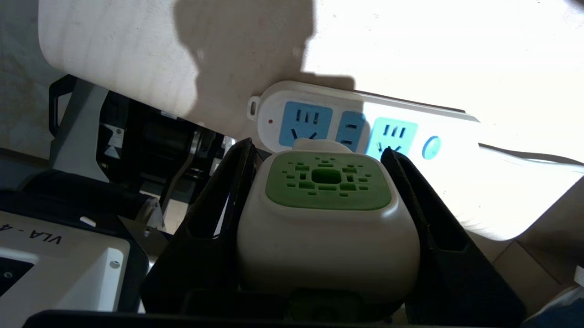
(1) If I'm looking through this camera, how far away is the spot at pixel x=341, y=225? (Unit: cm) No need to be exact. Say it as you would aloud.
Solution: seven centimetres
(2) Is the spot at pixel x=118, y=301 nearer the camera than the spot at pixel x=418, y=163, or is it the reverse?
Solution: the spot at pixel x=418, y=163
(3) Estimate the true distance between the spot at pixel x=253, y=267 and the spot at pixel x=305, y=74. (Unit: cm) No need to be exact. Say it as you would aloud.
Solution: nineteen centimetres
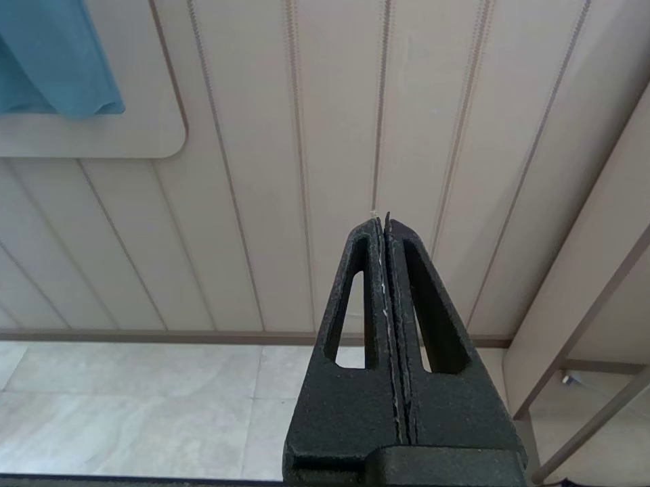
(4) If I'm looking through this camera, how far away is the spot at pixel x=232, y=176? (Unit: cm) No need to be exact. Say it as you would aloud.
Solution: sixty-eight centimetres
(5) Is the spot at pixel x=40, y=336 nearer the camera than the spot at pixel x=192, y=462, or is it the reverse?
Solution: the spot at pixel x=192, y=462
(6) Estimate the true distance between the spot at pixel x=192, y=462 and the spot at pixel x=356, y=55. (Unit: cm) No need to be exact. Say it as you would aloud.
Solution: seventy-seven centimetres
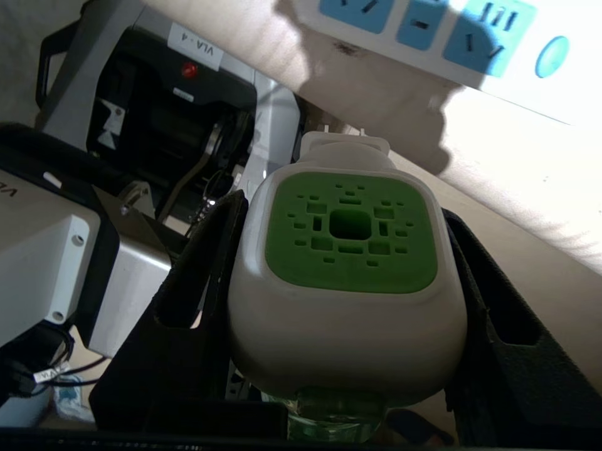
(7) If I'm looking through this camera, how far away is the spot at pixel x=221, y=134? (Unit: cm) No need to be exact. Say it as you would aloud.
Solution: eighty-one centimetres
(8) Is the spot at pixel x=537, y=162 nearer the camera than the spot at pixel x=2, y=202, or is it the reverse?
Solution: the spot at pixel x=537, y=162
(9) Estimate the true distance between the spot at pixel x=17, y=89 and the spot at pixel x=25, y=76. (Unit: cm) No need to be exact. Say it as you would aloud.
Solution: four centimetres
